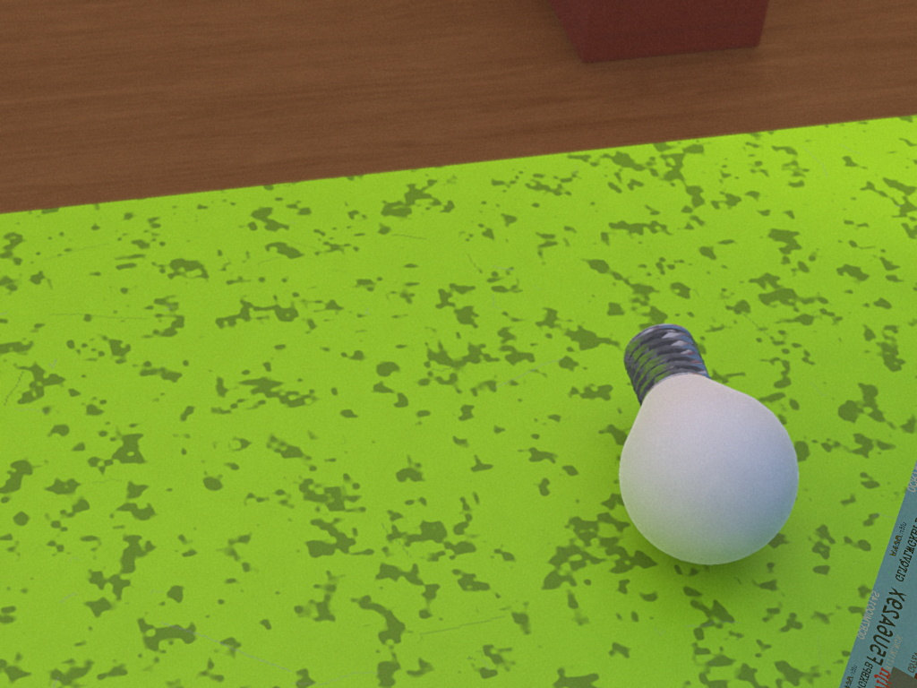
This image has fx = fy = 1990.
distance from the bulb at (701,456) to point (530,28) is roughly 179.6 centimetres
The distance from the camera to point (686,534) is 61.7 centimetres.
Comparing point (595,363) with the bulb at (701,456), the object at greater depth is point (595,363).
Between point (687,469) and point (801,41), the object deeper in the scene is point (801,41).
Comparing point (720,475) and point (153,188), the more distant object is point (153,188).
